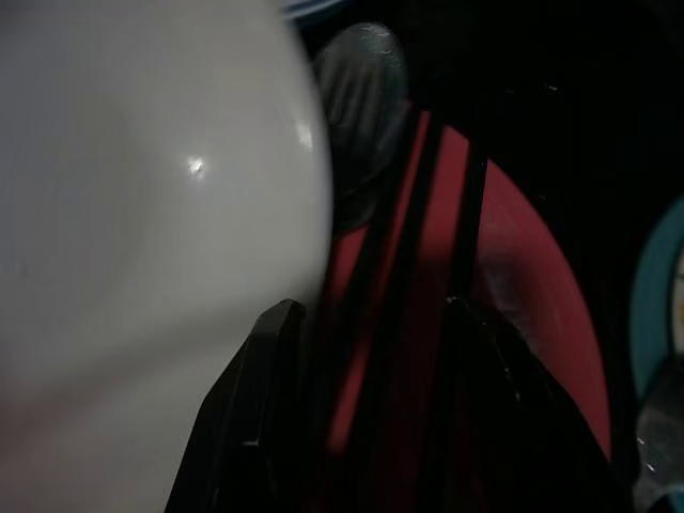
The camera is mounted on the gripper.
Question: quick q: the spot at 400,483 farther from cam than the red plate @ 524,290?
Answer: no

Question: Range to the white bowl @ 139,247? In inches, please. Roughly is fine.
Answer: 5

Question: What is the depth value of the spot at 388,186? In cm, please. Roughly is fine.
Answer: 13

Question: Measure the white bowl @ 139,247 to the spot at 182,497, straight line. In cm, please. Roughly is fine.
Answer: 8

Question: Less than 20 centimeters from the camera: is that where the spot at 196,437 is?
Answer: yes

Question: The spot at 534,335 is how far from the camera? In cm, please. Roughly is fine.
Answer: 13

